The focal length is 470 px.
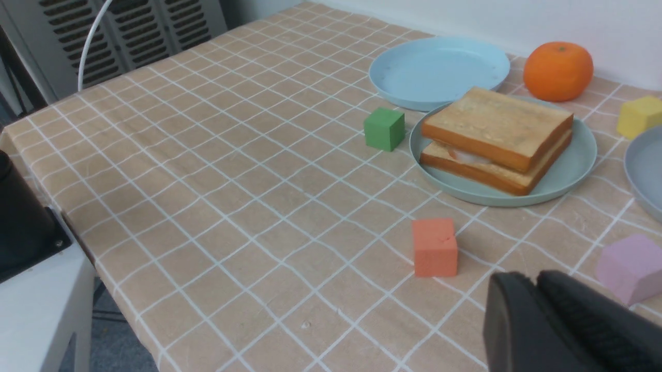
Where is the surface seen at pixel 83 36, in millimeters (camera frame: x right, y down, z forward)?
(-533, -328, 975)

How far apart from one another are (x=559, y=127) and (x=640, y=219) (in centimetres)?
11.5

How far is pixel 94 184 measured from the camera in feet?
1.84

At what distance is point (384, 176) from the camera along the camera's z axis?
508 millimetres

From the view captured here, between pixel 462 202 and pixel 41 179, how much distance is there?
0.51m

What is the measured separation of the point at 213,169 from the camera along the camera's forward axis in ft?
1.82

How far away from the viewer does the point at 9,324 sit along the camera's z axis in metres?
0.41

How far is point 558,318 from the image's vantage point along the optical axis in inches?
3.73

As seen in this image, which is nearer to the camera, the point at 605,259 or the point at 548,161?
the point at 605,259

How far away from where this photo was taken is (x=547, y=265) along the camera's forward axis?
392mm

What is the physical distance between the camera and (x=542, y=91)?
0.57 meters

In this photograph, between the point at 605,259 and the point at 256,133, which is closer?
the point at 605,259

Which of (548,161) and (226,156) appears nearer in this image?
(548,161)

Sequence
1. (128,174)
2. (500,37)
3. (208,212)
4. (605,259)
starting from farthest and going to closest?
1. (500,37)
2. (128,174)
3. (208,212)
4. (605,259)

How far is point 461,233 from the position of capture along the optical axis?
0.43 metres

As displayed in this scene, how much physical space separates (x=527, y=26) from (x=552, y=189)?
1.042 ft

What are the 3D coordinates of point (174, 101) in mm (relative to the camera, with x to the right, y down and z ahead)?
(-247, -139, 699)

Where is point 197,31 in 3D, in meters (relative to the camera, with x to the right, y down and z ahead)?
(-0.356, -0.406, 1.170)

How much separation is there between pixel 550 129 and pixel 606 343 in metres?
0.43

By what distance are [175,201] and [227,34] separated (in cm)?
47.0

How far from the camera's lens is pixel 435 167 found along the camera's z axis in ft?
1.66

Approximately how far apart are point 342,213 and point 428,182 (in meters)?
0.10

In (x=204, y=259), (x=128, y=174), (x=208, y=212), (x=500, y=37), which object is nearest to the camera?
(x=204, y=259)
